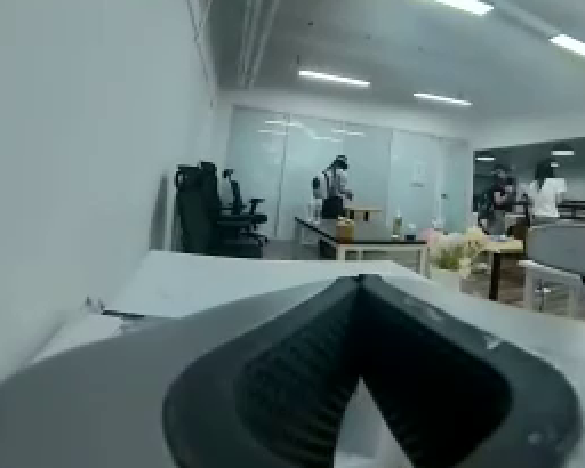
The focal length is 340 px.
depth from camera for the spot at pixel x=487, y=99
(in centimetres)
461.9 cm
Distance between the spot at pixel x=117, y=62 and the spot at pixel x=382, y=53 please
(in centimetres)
480.7 cm
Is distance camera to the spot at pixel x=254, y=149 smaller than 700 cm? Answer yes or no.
Yes
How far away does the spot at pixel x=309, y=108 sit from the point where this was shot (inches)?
193.6 in
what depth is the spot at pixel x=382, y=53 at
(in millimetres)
4739 mm
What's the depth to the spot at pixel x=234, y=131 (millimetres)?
5087 mm
